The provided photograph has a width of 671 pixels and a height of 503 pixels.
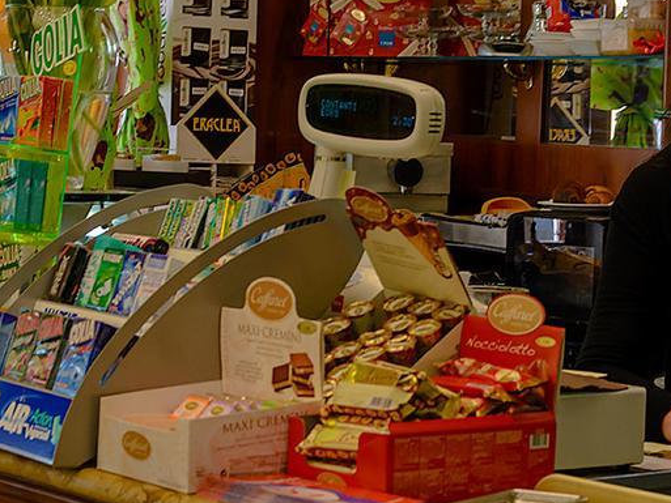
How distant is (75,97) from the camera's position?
2.50 m

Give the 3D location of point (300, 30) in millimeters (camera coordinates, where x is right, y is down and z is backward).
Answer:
(-129, -813, -6203)

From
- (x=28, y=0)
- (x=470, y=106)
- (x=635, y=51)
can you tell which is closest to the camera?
(x=28, y=0)

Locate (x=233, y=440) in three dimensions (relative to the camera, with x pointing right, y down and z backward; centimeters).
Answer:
(-11, 20, -179)

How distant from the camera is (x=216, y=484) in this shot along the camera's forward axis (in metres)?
1.78

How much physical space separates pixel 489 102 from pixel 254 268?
4057 millimetres

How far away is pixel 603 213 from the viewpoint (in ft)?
15.8

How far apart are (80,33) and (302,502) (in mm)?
1200

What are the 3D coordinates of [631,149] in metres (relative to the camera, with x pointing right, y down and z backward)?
(0.94, -0.32, -5.30)

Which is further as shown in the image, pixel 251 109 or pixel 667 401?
pixel 251 109

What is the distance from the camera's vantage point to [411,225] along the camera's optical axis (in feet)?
6.37

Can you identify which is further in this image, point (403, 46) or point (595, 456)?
point (403, 46)

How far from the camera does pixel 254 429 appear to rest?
180 centimetres

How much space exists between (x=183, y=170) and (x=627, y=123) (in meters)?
2.45

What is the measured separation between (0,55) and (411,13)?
121 inches

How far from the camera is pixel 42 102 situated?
2386mm

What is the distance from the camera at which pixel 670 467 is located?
203cm

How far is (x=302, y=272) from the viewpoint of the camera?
205 centimetres

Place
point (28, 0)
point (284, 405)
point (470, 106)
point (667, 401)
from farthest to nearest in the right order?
point (470, 106) → point (28, 0) → point (667, 401) → point (284, 405)

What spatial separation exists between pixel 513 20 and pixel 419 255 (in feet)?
12.3

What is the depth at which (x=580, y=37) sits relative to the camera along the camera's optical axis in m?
5.19

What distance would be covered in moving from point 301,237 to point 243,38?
13.6 feet
